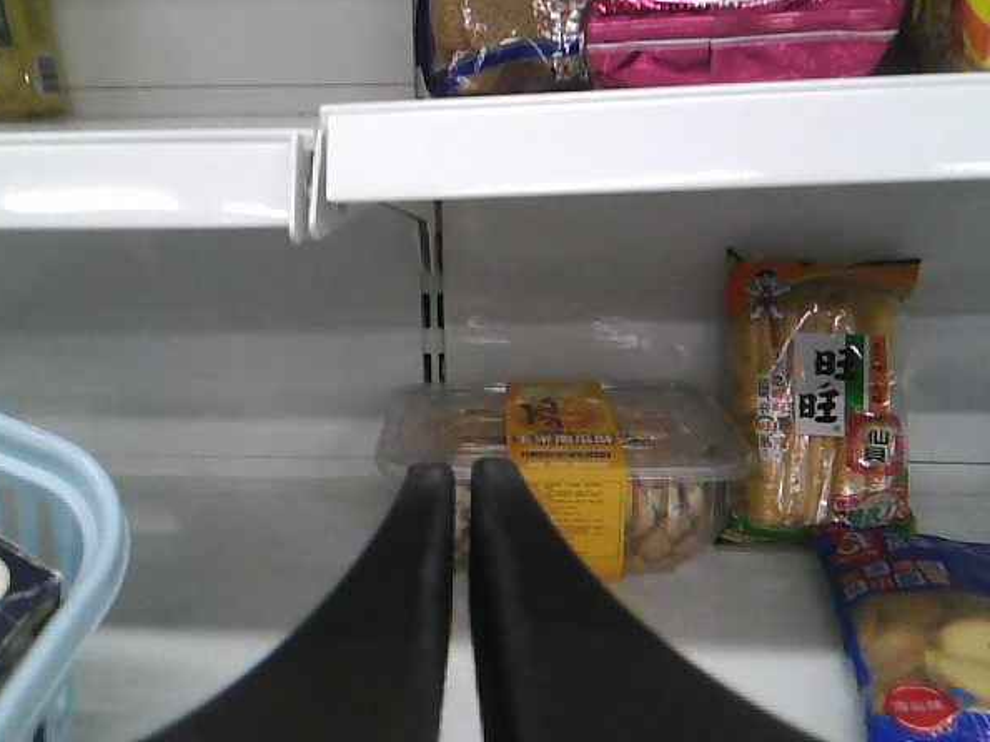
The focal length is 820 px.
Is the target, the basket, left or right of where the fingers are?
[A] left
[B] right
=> A
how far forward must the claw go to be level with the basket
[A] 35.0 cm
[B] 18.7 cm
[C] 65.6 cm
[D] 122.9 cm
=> B
